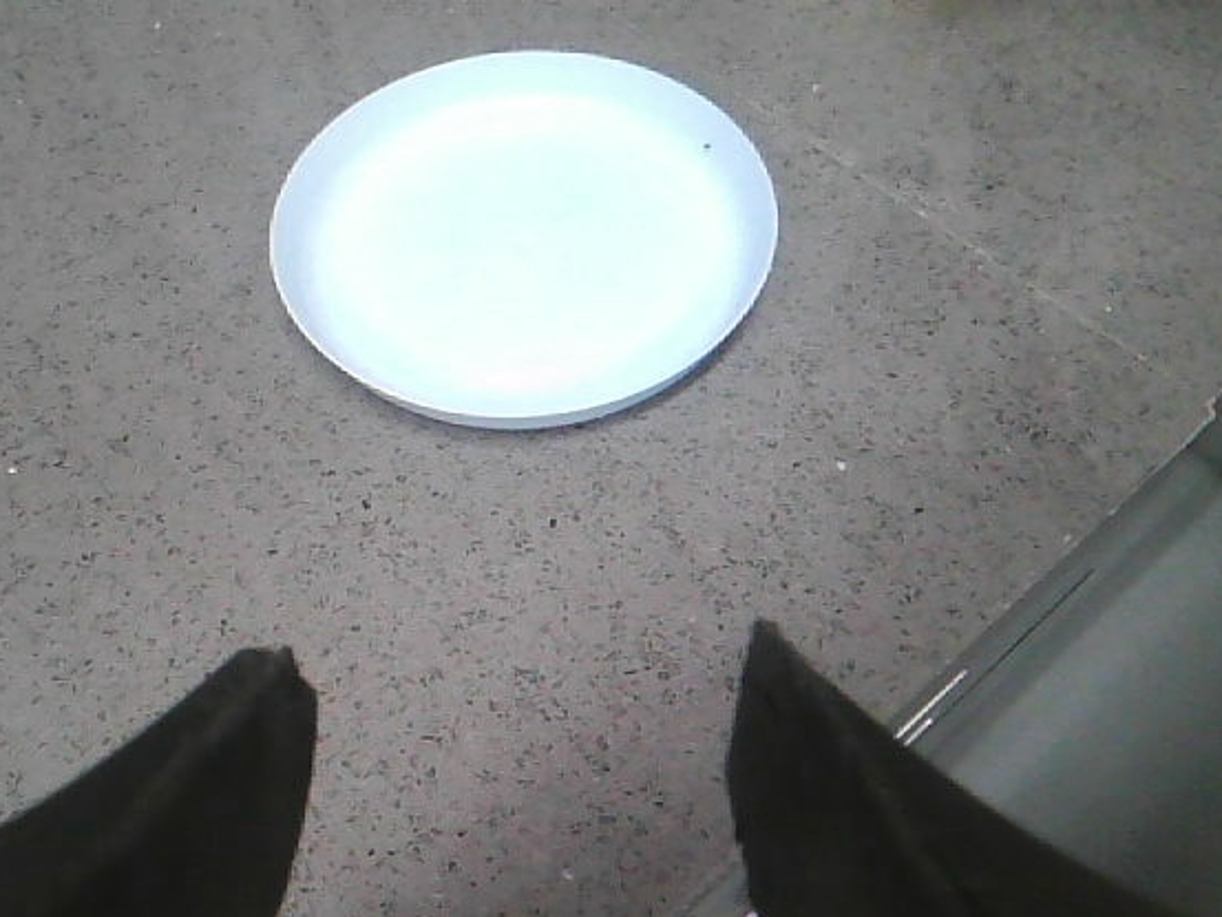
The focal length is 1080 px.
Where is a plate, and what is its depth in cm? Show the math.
Location: (518, 237)
Edge pixels: (270, 239), (774, 239)
Size in the image = 774 - 270 = 504 px
Physical size ≈ 18.1 cm
Distance from the camera = focal length * physical size / size in the image = 1080 * 18.1 / 504 = 38.8 cm
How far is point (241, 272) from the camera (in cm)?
41.3
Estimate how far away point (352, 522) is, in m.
0.350
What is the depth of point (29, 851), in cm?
7.6
